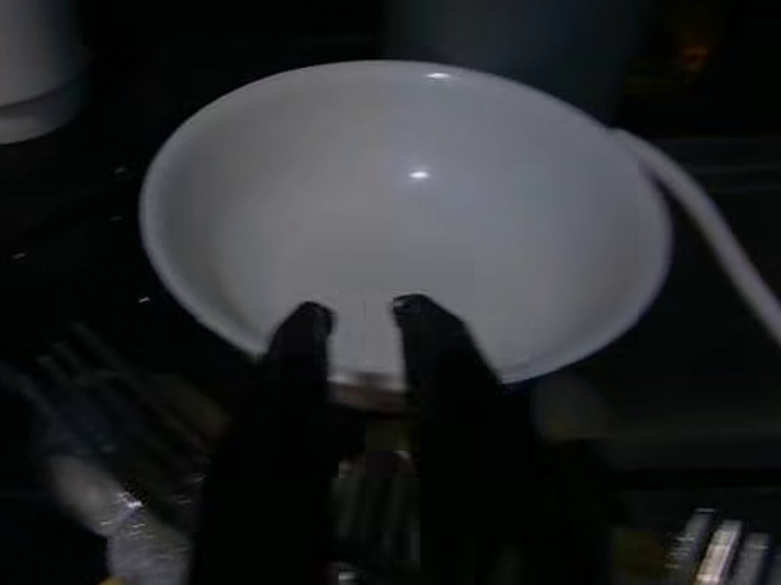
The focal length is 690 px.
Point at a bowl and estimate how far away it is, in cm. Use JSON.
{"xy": [342, 186], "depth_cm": 26.4}
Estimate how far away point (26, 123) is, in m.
0.332
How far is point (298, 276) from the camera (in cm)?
23.7
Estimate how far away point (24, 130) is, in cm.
33.4
